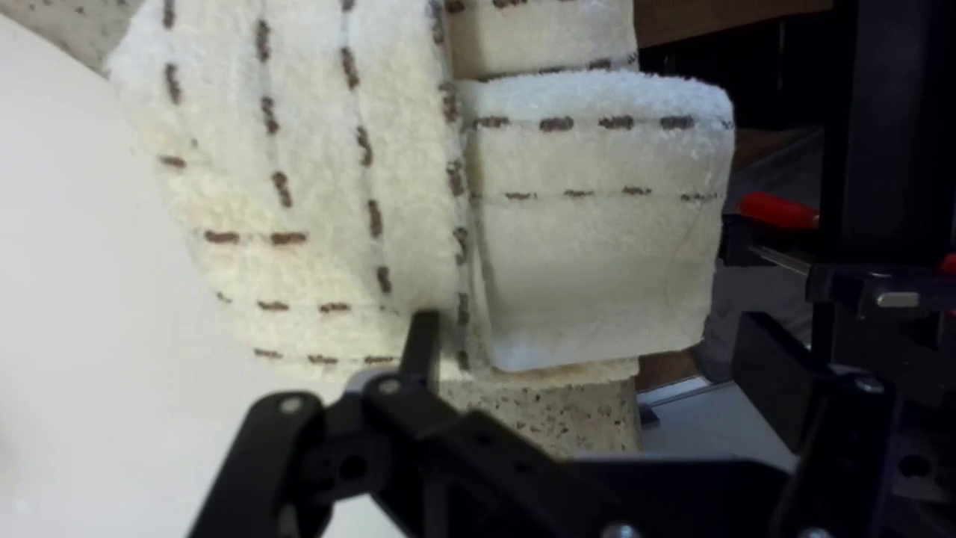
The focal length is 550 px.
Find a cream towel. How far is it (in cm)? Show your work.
Location: (602, 146)
Edge pixels: (593, 72), (621, 357)
Apparent size = sqrt((621 - 593)^2 + (357 - 72)^2) = 286 px
Physical size ≈ 8.9 cm
Depth = focal length * physical size / apparent size = 550 * 8.9 / 286 = 17.1 cm
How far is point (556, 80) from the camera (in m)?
0.155
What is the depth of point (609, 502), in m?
0.075
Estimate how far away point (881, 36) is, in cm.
23.3
